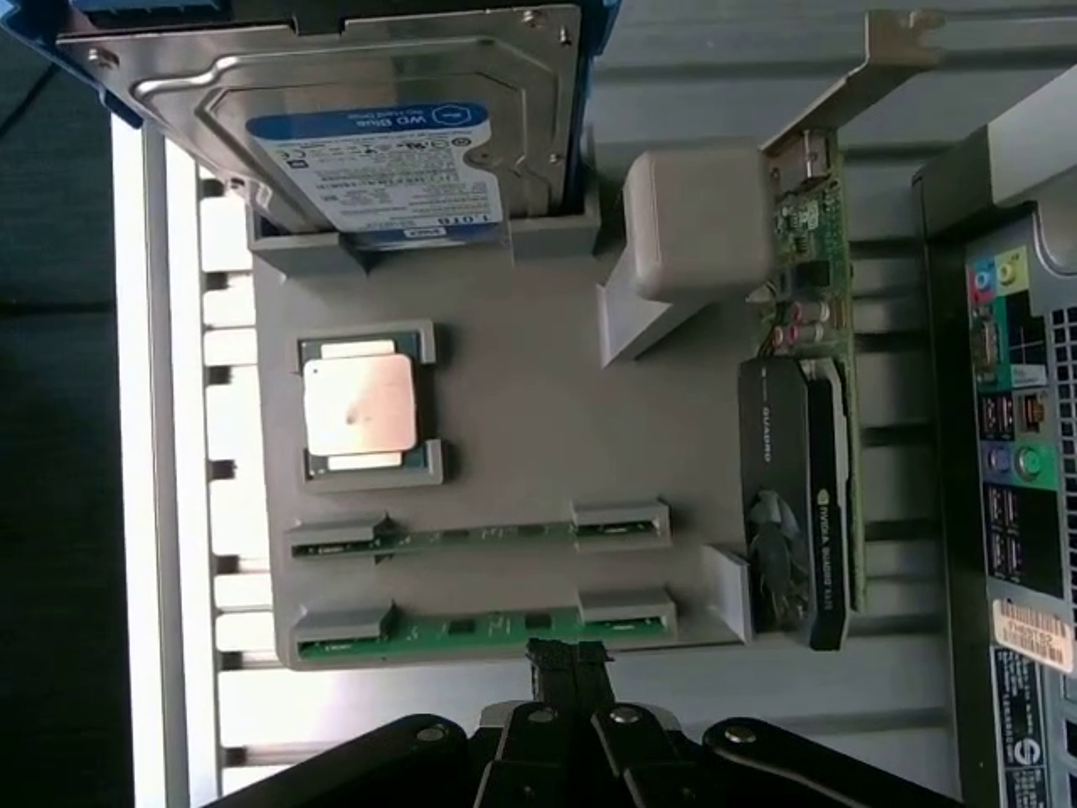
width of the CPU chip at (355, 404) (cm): 4
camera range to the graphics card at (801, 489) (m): 0.20
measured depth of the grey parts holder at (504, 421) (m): 0.27
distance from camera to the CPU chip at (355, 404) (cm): 26
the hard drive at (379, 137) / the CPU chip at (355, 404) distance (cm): 11
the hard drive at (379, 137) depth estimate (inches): 7
